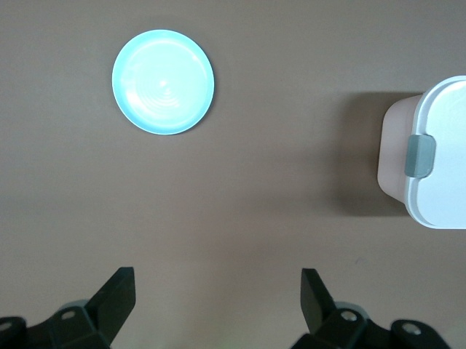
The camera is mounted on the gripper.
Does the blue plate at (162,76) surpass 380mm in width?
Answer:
no
